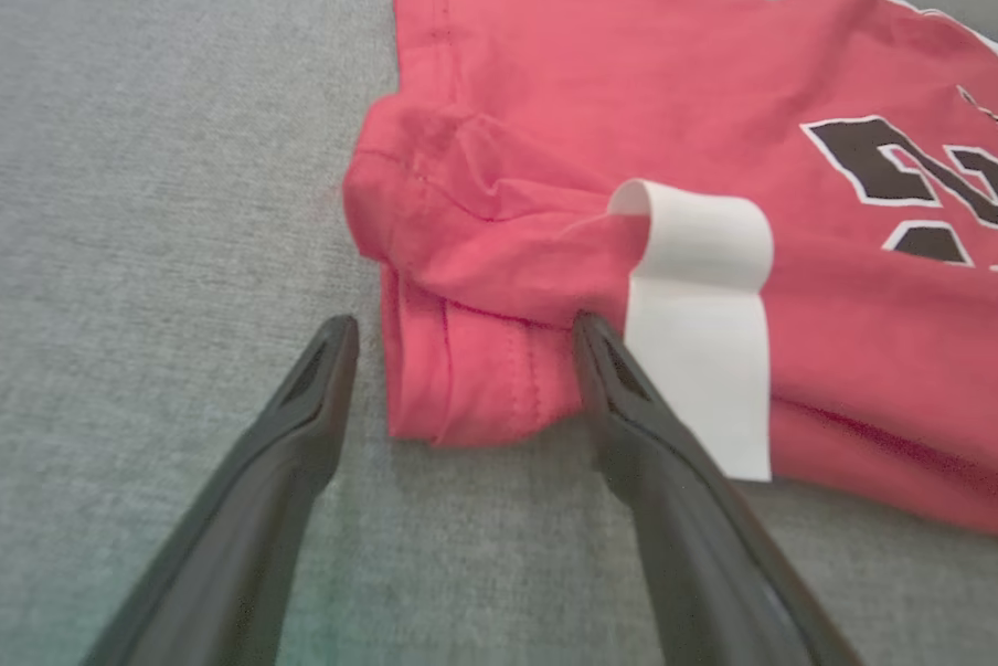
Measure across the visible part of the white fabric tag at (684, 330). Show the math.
Actual size ≈ 2.7 cm
Endpoints: (625, 330), (767, 331)
Apparent size = √((767 − 625)² + (331 − 330)²) = 142 px
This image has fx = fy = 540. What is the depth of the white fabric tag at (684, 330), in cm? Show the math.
Distance from the camera = focal length × actual size / apparent size = 540 × 2.7 / 142 = 10.3 cm
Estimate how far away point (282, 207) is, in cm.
13.0
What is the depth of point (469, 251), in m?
0.109
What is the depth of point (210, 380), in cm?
10.3
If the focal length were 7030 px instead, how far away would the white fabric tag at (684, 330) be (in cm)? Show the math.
Distance from the camera = focal length × actual size / apparent size = 7030 × 2.7 / 142 = 133.7 cm
